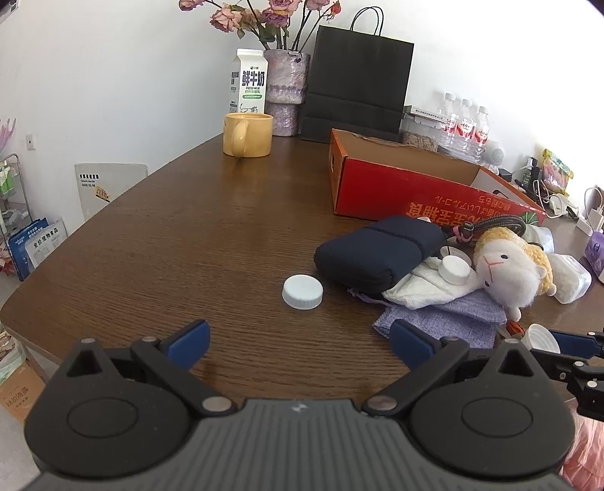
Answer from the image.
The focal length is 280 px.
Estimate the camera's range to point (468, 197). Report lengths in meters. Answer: 0.296
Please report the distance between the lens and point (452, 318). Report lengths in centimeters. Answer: 18.9
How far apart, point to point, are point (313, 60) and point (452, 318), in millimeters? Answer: 665
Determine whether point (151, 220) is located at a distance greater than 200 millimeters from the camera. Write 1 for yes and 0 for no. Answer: 1
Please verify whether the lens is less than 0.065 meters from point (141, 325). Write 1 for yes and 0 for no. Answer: 0
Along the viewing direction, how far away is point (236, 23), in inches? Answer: 18.4
